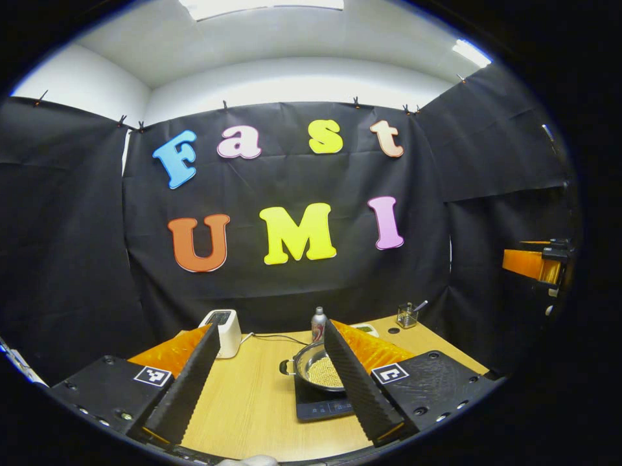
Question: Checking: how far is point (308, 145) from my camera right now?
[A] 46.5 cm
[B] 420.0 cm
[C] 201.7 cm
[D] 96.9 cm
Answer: [D]

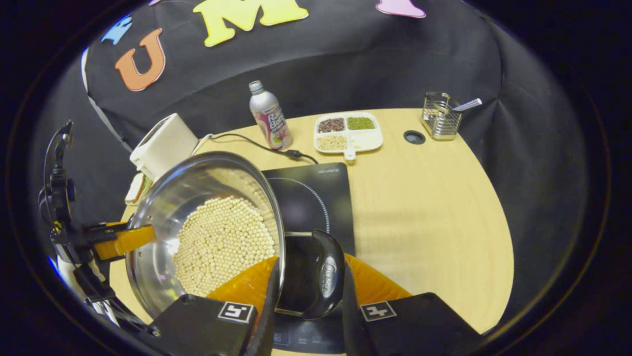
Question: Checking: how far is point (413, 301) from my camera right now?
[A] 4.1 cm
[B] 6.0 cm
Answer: [B]

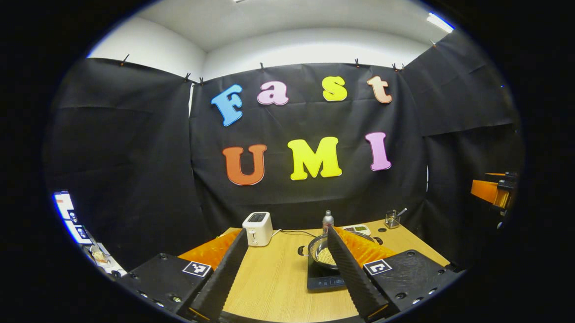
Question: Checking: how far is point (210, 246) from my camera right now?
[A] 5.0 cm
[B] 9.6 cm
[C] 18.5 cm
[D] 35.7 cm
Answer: [B]

